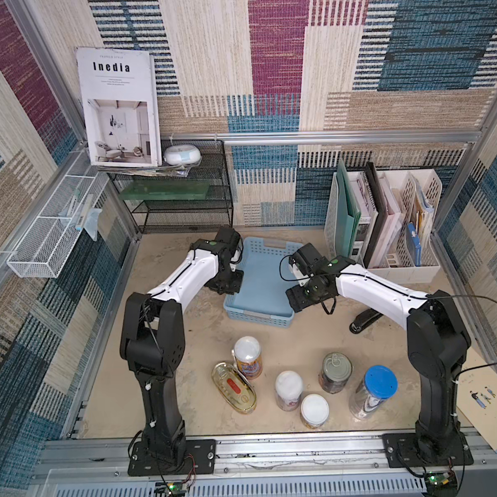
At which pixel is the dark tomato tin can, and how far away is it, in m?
(337, 369), 0.784 m
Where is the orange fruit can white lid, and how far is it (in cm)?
(315, 408), 75.9 cm
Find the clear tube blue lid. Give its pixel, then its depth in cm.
(379, 383), 66.2 cm
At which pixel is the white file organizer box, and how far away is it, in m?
(392, 215), 0.837 m
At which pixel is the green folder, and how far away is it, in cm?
(348, 215), 83.0 cm
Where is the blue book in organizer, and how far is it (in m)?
(411, 228), 0.976 m
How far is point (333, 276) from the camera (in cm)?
65.5
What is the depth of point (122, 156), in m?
0.82
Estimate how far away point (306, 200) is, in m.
1.18
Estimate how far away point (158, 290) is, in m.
0.56
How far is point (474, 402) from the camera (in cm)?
82.2
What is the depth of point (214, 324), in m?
0.97
